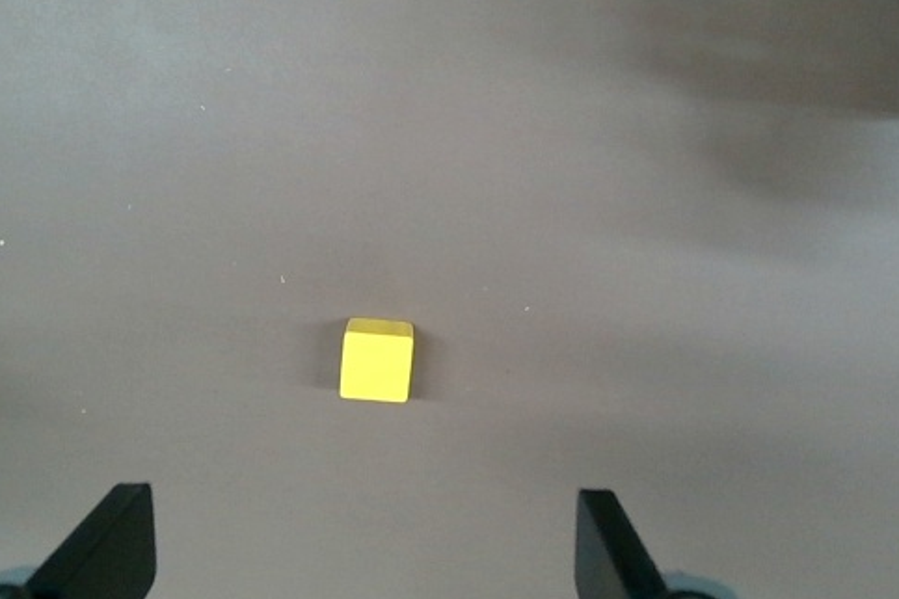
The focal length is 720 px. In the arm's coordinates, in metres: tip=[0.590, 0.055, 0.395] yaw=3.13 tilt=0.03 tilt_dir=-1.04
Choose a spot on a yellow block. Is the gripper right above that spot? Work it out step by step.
Yellow block: pixel (380, 345)
Spot straight below the gripper: (408, 275)
Error right in the picture ≈ -0.020 m
Error up in the picture ≈ -0.044 m
Picture right, in the arm's axes = (cos(yaw), sin(yaw)) = (cos(3.13), sin(3.13)) = (-1.000, 0.012)
Picture up, in the arm's axes = (-sin(yaw), cos(yaw)) = (-0.012, -1.000)
Move = error right × picture right + error up × picture up = -0.020 × (-1.000, 0.012) + (-0.044) × (-0.012, -1.000) = (0.021, 0.044) m
Goal = tip + move = (0.590, 0.055) + (0.021, 0.044) = (0.611, 0.099) m
Length of the move = √(0.021² + 0.044²) = 0.049 m
Lined up (within 0.02 m)? 0.049 ≥ 0.02, so no
